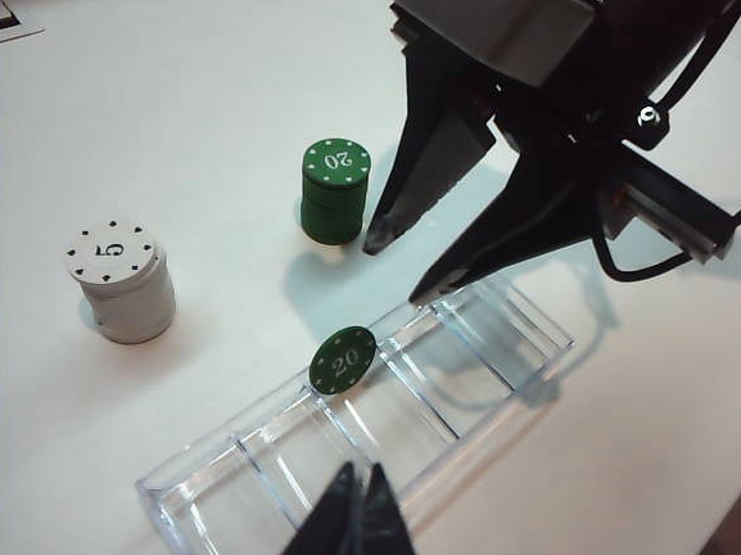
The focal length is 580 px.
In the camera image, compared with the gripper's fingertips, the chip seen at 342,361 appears higher.
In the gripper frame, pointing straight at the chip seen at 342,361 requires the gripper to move down.
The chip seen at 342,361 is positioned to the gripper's left.
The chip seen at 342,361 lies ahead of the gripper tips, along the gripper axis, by 6.2 in.
